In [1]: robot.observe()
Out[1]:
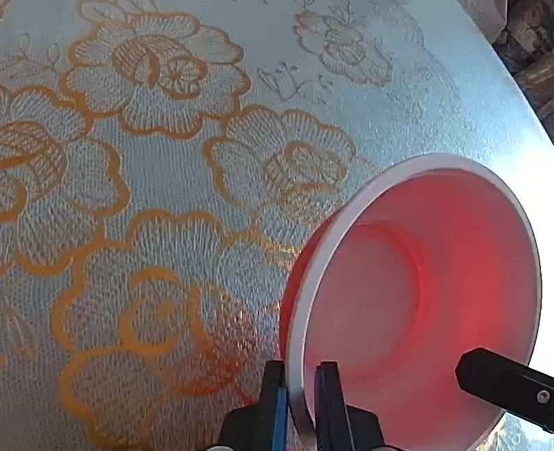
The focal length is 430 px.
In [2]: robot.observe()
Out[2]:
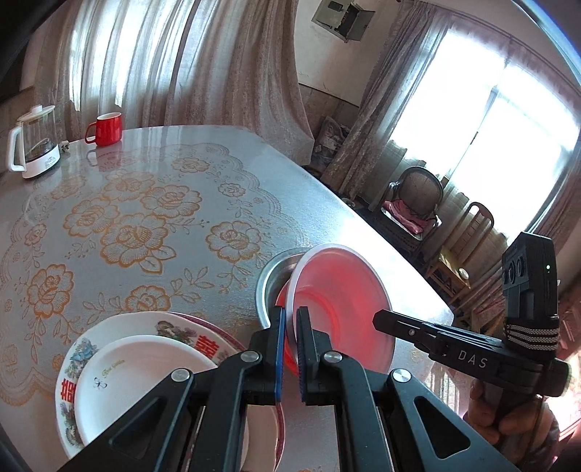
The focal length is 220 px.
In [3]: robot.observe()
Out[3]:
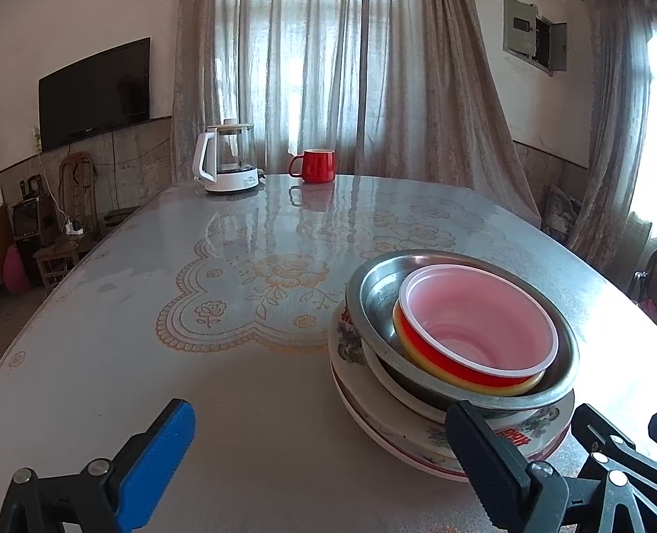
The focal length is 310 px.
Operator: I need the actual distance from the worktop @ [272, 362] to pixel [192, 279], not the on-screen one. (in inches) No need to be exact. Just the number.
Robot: 7
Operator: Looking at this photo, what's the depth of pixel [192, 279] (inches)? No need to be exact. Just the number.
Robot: 13
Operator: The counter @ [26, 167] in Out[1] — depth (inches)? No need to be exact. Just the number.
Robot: 7
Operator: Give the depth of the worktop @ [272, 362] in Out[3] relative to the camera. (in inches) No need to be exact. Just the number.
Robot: 9
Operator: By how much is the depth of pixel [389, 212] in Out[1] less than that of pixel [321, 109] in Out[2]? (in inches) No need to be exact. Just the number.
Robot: 84
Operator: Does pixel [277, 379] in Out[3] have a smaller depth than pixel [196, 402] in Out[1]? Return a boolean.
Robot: false
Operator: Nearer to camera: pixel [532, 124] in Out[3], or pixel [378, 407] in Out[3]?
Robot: pixel [378, 407] in Out[3]
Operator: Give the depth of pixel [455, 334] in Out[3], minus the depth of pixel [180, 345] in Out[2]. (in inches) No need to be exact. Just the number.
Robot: 2
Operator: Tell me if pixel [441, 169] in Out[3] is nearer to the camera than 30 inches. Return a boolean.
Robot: false
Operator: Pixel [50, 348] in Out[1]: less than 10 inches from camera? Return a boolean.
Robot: true
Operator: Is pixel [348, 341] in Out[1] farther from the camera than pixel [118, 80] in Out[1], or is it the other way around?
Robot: pixel [118, 80] in Out[1]
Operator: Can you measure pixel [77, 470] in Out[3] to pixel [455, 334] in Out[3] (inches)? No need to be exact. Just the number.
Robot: 12
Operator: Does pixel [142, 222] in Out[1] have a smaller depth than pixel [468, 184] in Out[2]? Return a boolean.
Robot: true
